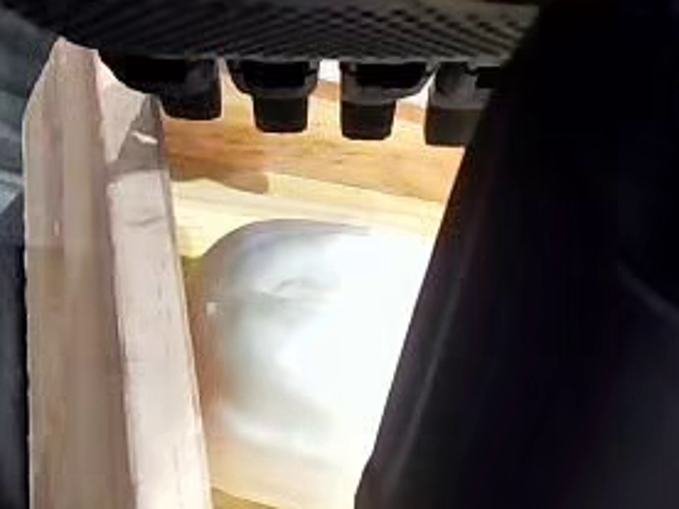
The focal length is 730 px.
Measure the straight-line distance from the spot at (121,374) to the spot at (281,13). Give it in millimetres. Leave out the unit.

106

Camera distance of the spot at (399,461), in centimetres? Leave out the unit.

6.8

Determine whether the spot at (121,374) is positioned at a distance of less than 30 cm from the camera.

Yep.

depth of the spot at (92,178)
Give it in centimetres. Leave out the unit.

16.5

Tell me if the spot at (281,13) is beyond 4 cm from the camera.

Yep.

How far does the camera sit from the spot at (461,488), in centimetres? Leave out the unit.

6.0

